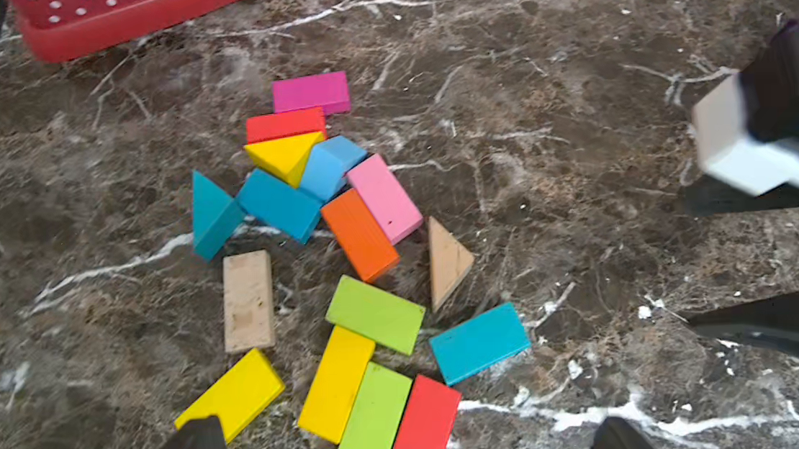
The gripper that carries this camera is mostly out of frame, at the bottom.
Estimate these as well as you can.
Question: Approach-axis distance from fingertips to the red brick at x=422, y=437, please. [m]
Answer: Around 0.127 m forward.

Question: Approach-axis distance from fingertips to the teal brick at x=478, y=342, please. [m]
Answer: Around 0.167 m forward.

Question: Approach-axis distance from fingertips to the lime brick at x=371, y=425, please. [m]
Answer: Around 0.132 m forward.

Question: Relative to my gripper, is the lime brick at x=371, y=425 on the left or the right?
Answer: Left, as far as I can tell.

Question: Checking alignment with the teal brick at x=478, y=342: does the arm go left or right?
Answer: Should be right.

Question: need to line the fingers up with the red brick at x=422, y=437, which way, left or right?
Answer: Going by the photo, right.

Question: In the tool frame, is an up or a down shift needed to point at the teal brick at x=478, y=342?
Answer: Shift down.

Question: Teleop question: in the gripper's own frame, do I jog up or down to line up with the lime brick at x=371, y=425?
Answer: It's down.

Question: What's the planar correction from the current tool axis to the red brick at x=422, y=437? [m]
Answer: Go 0.012 m right and 0.175 m down.

